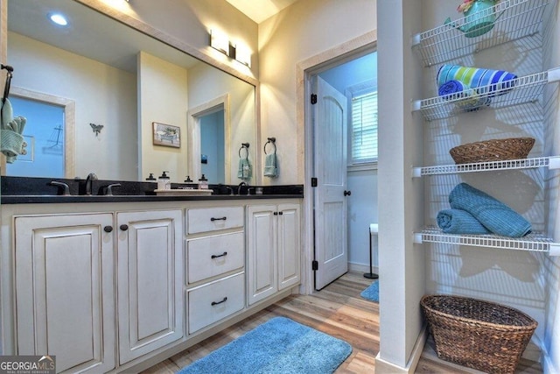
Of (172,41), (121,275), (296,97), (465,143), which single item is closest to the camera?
(121,275)

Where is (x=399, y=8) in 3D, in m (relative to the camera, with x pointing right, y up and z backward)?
(0.55, 0.82, -1.16)

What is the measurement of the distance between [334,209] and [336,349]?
1.37 m

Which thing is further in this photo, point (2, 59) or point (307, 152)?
point (307, 152)

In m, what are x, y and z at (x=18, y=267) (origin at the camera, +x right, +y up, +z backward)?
(-0.93, -0.29, -0.90)

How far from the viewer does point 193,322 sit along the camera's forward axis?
1427 mm

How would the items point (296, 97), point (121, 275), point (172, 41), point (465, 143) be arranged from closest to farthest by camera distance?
point (121, 275) < point (465, 143) < point (172, 41) < point (296, 97)

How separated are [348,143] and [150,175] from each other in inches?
85.5

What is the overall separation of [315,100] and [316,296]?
1772mm

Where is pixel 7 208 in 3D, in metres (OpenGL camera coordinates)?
(-0.95, -0.08, -0.88)

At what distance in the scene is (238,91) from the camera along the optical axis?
2.50 metres

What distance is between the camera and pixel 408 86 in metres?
1.21

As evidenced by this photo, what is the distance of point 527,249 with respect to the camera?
1006 mm

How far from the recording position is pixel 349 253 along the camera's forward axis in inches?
116

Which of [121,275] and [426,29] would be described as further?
[426,29]

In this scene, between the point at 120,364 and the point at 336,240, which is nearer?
the point at 120,364

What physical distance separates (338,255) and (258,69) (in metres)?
2.14

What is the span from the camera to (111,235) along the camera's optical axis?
1115 millimetres

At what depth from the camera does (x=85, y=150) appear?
1.54 metres

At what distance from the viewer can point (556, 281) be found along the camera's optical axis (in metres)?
1.03

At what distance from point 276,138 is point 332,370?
6.24 feet

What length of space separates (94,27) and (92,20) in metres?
0.04

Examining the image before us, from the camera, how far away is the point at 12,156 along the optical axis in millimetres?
1036
